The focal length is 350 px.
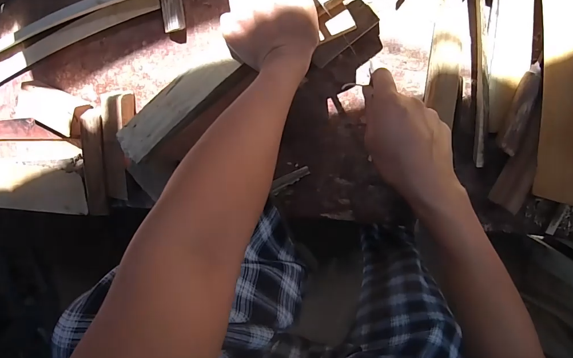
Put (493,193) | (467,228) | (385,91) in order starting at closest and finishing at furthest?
1. (467,228)
2. (385,91)
3. (493,193)

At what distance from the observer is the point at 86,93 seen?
54.6 cm

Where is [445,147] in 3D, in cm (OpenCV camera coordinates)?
(14.0, -3.1, 29.1)

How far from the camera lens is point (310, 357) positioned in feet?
1.262

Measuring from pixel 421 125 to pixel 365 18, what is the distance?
17.1cm

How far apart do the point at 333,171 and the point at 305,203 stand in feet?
0.214

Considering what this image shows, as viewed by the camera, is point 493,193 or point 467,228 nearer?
point 467,228

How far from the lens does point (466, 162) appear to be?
17.08 inches

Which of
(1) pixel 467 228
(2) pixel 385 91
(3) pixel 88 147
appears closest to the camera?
(1) pixel 467 228

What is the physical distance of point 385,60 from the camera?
0.421 m

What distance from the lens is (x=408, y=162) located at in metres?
0.279

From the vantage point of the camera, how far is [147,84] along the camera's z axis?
51.7cm

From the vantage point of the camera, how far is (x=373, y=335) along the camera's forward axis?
17.68 inches

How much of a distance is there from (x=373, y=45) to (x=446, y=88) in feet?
0.348

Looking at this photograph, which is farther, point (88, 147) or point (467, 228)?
point (88, 147)

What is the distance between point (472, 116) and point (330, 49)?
0.203 meters

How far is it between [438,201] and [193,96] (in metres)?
0.290

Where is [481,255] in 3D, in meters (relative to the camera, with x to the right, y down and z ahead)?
(0.162, 0.059, 0.255)

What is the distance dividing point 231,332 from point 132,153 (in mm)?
300

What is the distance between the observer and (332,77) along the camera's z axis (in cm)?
44.5

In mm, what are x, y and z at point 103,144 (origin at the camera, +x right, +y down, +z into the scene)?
(-304, -66, 532)

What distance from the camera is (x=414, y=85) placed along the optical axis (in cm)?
42.1
